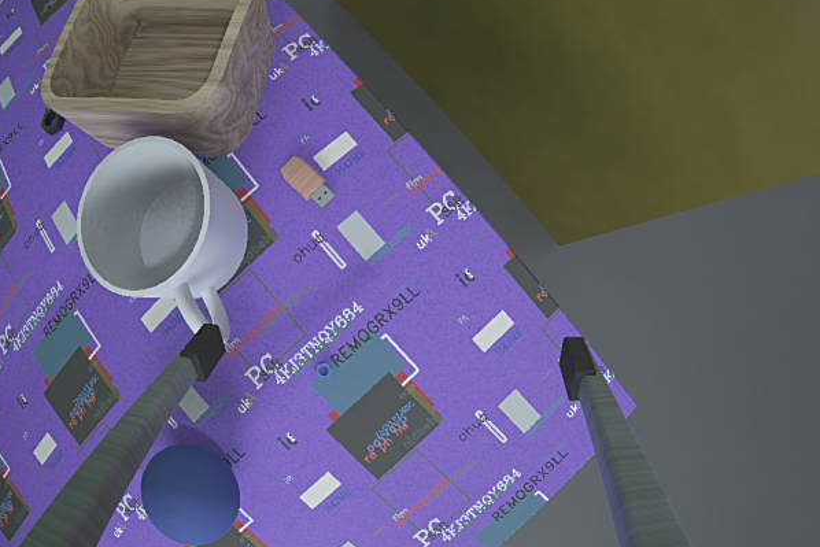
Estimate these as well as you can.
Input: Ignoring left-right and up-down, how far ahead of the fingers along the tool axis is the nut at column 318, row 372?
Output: 4.2 inches.
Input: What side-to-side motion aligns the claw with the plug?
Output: Left 3.0 inches.
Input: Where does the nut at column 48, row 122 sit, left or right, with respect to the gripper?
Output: Left.
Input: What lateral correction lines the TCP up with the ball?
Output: Left 5.0 inches.
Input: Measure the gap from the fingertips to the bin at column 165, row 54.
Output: 12.0 inches.
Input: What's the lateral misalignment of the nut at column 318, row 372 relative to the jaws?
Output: Left 2.7 inches.
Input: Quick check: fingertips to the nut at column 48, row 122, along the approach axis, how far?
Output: 6.0 inches.
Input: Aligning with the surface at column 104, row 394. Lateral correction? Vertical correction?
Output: Left 9.1 inches, down 4.1 inches.
